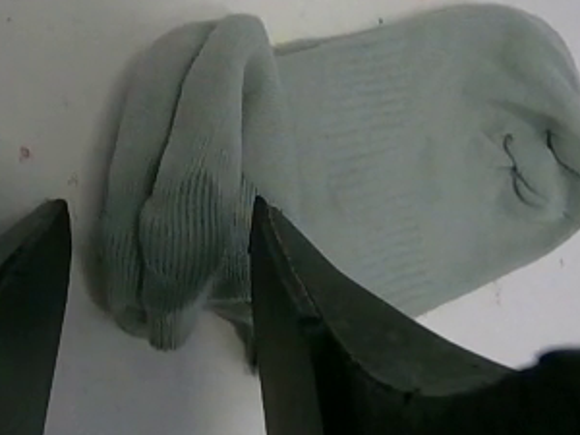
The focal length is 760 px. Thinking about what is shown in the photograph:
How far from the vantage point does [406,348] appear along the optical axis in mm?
84

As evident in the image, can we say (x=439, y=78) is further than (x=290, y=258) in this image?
Yes

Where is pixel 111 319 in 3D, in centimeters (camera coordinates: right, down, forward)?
(-3.8, 2.2, 16.1)

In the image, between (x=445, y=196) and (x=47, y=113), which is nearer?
(x=47, y=113)

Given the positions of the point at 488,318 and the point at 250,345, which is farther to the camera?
the point at 488,318

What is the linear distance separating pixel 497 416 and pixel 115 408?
136 mm

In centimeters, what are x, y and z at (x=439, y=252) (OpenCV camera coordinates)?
(3.9, 0.9, 21.0)

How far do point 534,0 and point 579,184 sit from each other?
56mm

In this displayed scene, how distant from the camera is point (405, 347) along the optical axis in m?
0.085

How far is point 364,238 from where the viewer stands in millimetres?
193

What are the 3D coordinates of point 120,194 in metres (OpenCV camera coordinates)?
(-0.033, -0.004, 0.148)

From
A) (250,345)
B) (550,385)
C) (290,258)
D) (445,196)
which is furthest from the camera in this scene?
(445,196)

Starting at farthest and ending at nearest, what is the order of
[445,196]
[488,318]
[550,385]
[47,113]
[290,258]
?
[488,318], [445,196], [47,113], [290,258], [550,385]

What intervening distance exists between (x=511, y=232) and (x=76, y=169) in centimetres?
12.9

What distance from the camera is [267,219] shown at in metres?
0.136

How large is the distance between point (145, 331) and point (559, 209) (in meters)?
0.130

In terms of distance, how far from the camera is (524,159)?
0.724ft

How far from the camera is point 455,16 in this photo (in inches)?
7.95

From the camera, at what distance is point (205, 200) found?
0.146 meters

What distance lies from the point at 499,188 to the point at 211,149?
103 millimetres

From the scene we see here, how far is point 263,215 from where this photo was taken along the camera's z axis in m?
0.139

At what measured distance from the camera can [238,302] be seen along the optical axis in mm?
167

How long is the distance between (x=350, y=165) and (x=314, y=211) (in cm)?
1.6
